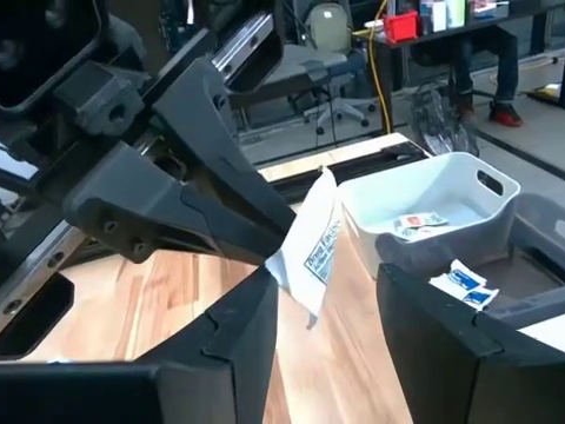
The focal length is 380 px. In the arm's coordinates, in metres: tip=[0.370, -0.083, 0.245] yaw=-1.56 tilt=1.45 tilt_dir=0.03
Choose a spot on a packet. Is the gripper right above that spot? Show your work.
Packet: at (313, 252)
Going straight down, the gripper lands: below the picture
Error right in the picture ≈ -0.005 m
Error up in the picture ≈ 0.008 m
Picture right, in the arm's axes = (cos(yaw), sin(yaw)) = (cos(-1.56), sin(-1.56)) = (0.011, -1.000)
Picture up, in the arm's axes = (-sin(yaw), cos(yaw)) = (1.000, 0.011)
Move = error right × picture right + error up × picture up = -0.005 × (0.011, -1.000) + 0.008 × (1.000, 0.011) = (0.008, 0.005) m
Target = tip + move = (0.370, -0.083) + (0.008, 0.005) = (0.378, -0.078) m
Distance to move = √(0.008² + 0.005²) = 0.009 m
Lined up (within 0.02 m)? 0.009 < 0.02, so yes
